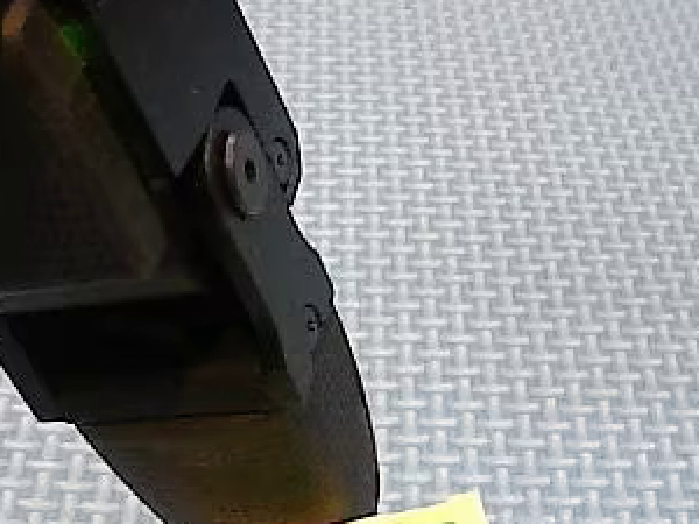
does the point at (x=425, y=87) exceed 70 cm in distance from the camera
No
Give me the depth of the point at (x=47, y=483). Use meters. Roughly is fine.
About 0.21 m
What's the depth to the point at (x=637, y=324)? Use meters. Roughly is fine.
About 0.25 m
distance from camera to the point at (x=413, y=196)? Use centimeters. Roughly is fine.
About 28 cm
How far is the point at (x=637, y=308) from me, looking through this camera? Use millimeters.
About 253 mm
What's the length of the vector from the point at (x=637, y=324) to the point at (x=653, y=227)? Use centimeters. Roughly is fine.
About 3 cm
